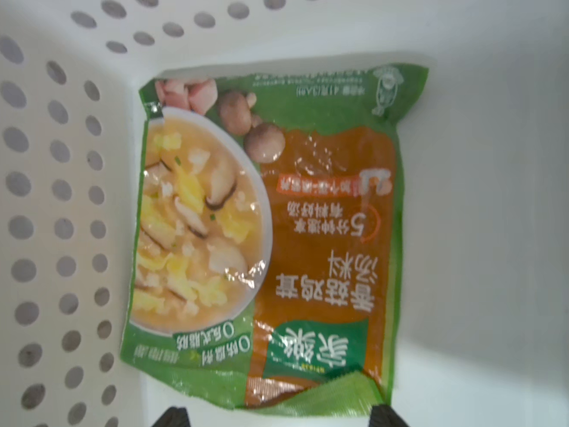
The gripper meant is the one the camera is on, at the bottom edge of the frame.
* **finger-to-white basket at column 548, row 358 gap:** 0.10 meters
